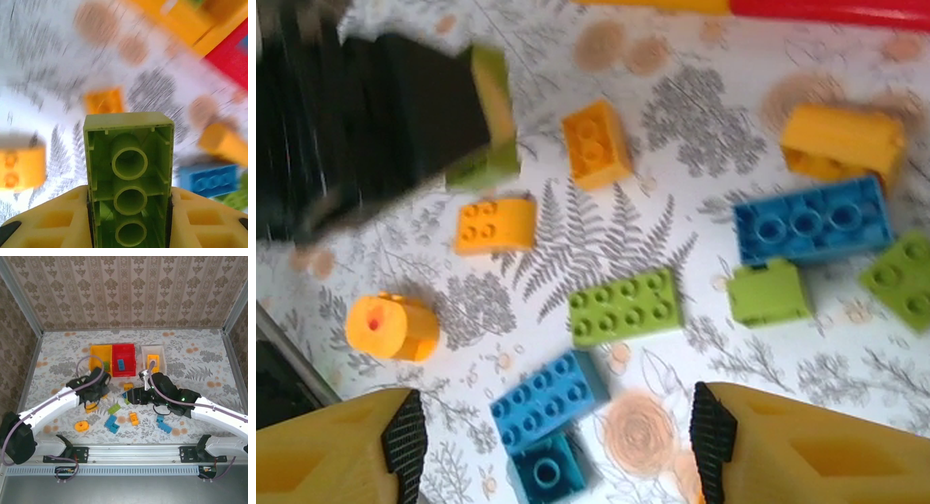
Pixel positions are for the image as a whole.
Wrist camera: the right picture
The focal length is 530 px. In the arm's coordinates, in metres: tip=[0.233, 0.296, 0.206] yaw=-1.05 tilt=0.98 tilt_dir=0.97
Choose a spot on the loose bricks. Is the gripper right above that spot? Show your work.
Loose bricks: at (627, 305)
Spot straight below the gripper: (779, 422)
Offset right in the picture: about -0.067 m
Offset up in the picture: about 0.062 m
Picture right, in the arm's axes = (cos(yaw), sin(yaw)) = (cos(-1.05), sin(-1.05)) = (0.498, -0.867)
Picture up, in the arm's axes = (-sin(yaw), cos(yaw)) = (0.867, 0.498)
Move = offset right * picture right + offset up * picture up = -0.067 * (0.498, -0.867) + 0.062 * (0.867, 0.498) = (0.020, 0.089) m
Target = tip + move = (0.233, 0.296) + (0.020, 0.089) = (0.253, 0.385) m
Length of the move = sqrt(0.020^2 + 0.089^2) = 0.091 m
Lined up (within 0.02 m)? 0.091 >= 0.02, so no
